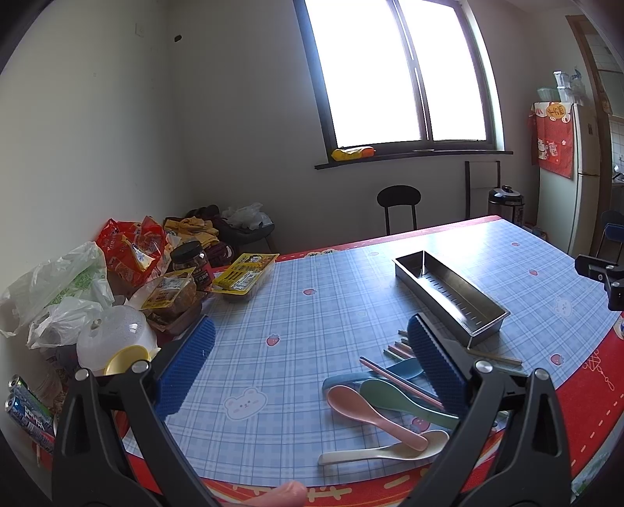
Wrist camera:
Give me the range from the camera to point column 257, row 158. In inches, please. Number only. 51.3
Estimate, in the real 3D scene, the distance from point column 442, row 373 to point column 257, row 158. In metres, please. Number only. 1.410
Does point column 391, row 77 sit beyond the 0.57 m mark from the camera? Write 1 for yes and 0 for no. 1
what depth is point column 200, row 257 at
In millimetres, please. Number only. 578
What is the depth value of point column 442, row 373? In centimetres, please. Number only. 7.0
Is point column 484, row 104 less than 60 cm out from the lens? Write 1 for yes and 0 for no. 0
